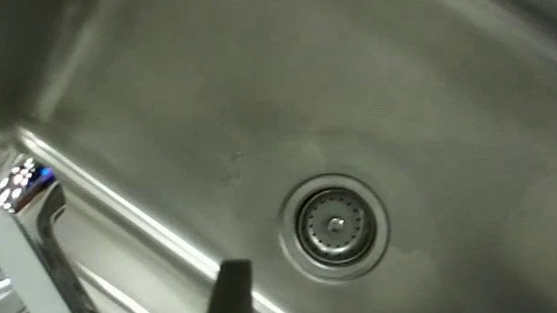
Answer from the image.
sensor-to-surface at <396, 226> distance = 67.5 centimetres
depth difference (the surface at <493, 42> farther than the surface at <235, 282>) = 47.3 centimetres
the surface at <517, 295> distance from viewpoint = 65.0 centimetres
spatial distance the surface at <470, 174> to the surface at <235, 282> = 54.2 centimetres
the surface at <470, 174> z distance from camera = 64.8 centimetres
